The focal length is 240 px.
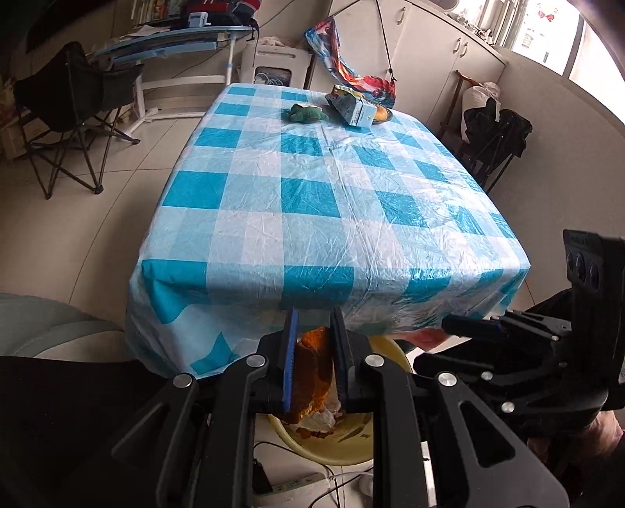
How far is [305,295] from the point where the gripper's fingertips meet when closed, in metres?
0.050

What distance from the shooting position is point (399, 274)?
19.4 cm

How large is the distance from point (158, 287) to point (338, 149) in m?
0.278

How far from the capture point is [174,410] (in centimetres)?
5.1

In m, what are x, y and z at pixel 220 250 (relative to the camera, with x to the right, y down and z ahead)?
(-0.066, -0.003, 0.169)

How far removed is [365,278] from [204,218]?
0.459 feet

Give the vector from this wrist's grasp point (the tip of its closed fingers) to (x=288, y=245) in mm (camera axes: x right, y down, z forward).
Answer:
(-17, -42, 56)

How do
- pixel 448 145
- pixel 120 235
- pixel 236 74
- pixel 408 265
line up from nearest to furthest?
pixel 408 265 → pixel 120 235 → pixel 236 74 → pixel 448 145

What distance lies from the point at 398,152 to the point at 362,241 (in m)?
0.239

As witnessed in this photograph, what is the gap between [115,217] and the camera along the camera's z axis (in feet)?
2.143

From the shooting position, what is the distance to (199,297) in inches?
6.62

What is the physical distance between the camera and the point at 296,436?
0.351m

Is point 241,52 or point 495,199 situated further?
point 495,199

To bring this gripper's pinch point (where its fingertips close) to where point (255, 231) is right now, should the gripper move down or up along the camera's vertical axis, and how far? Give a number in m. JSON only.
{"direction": "up", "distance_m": 0.052}

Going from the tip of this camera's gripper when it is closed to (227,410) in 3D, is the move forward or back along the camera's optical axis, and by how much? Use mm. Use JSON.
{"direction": "back", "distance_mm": 77}

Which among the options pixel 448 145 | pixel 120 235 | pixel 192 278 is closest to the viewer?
pixel 192 278

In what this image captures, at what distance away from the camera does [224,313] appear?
194 millimetres

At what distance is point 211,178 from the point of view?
0.217m

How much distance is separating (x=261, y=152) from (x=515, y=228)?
1411 mm

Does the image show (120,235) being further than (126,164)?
No

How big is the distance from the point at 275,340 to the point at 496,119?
138.4 cm

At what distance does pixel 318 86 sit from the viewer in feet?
3.559

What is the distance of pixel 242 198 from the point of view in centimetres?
20.9

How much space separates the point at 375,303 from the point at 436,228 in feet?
0.387

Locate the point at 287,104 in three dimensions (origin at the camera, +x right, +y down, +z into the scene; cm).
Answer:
(-4.4, -28.1, 38.9)

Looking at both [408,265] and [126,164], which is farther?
[126,164]

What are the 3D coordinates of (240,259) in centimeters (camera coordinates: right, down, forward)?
(-5.0, 0.4, 16.8)
